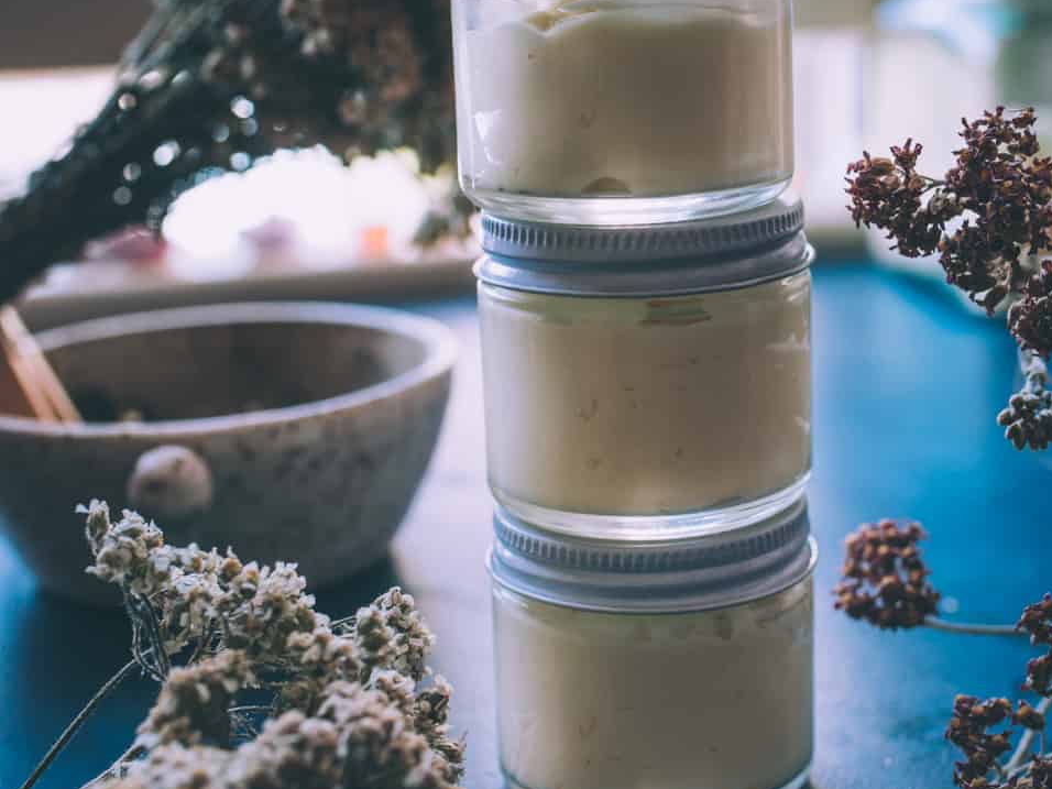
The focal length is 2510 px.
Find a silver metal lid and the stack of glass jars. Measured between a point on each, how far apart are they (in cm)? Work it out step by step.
Silver metal lid: pixel (646, 254), depth ≈ 38.2 cm
Stack of glass jars: pixel (644, 350), depth ≈ 38.4 cm
Offset in the image plane ≈ 1.5 cm
Depth offset = 38.4 - 38.2 = 0.2 cm
Total distance = sqrt(offset in the image plane^2 + depth offset^2) = sqrt(1.5^2 + 0.2^2) = 1.5 cm
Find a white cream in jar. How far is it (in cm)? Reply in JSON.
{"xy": [621, 53], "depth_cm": 37.7}
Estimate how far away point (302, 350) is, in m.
0.545
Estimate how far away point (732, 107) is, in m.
0.384
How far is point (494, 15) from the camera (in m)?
0.388
